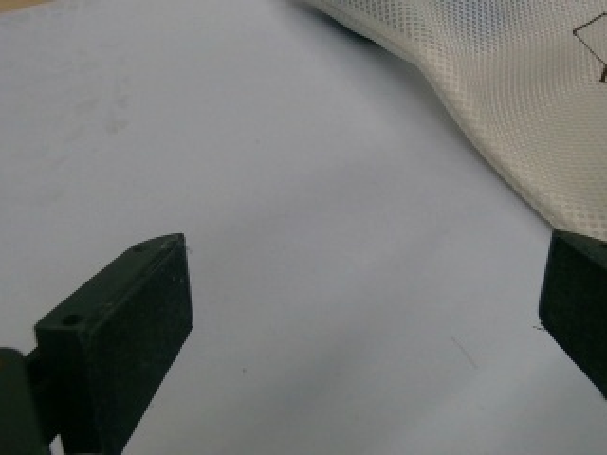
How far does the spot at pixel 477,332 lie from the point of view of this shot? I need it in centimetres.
approximately 15.9cm
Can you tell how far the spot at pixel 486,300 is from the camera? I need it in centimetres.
approximately 16.6cm
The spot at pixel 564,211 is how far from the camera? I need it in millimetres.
approximately 186mm
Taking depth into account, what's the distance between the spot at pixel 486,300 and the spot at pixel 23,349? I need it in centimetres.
approximately 18.7cm
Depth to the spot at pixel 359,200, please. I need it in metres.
approximately 0.200m
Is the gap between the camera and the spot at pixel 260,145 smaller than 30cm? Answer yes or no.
yes
